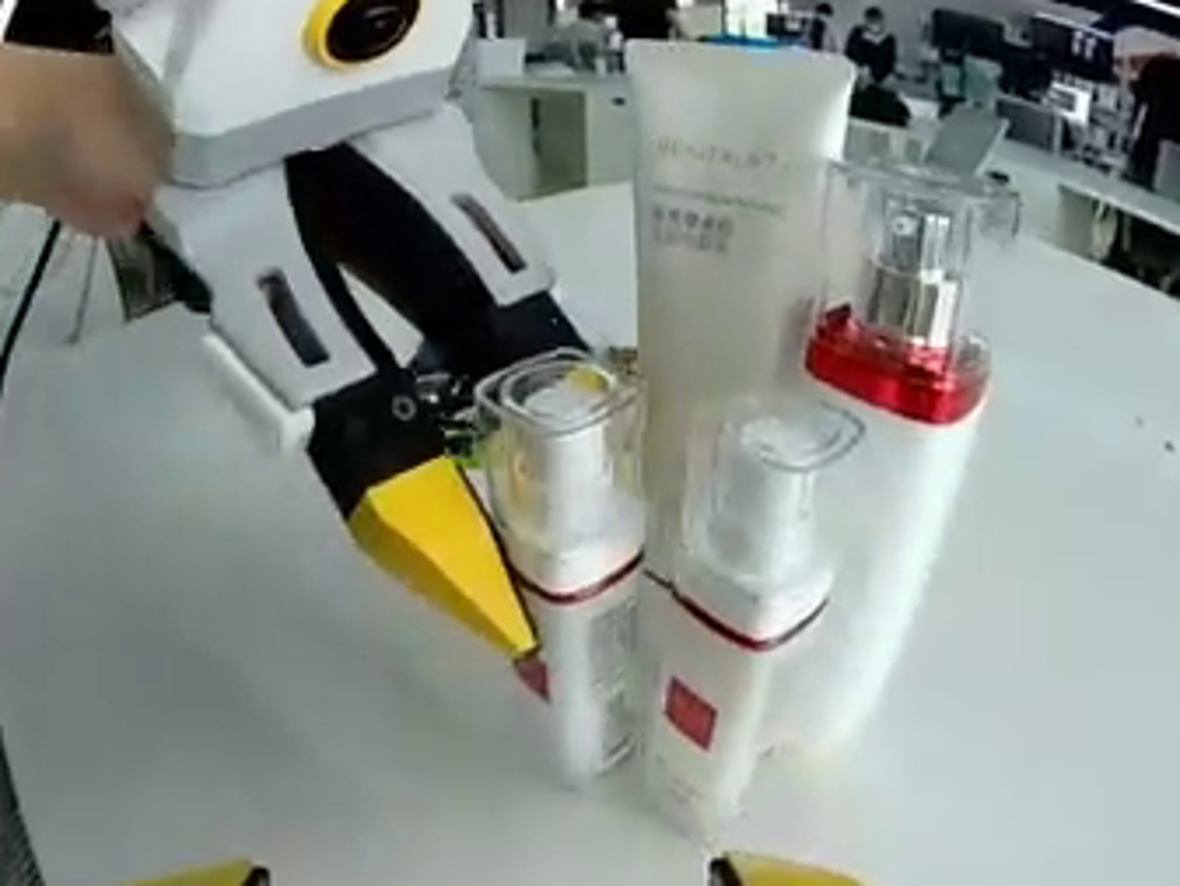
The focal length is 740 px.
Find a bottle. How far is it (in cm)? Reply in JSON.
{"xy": [558, 411], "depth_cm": 13.7}
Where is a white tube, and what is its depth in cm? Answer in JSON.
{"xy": [737, 120], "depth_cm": 14.3}
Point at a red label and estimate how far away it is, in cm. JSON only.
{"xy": [691, 716], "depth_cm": 16.1}
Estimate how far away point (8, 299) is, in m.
1.45
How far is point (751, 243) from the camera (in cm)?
15.4
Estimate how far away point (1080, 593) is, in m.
0.24
